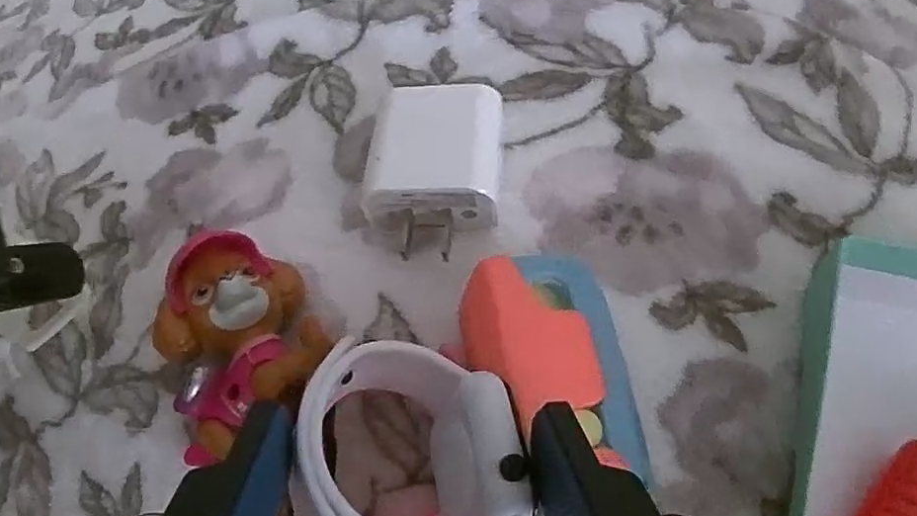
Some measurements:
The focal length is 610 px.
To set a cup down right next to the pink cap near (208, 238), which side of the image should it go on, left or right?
left

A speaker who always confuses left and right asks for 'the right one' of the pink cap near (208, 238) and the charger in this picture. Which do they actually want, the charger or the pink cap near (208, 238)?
the pink cap

